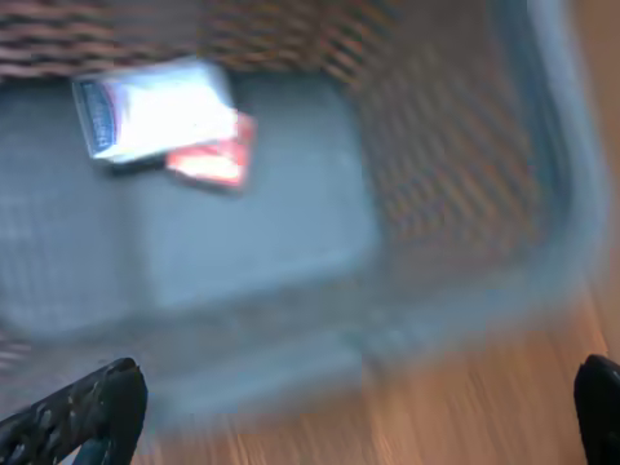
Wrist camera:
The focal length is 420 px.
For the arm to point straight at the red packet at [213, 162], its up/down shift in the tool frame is 0.046 m down.
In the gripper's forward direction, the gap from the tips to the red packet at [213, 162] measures 0.330 m.
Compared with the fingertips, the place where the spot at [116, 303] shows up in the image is higher.
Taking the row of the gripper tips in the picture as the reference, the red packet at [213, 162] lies above it.
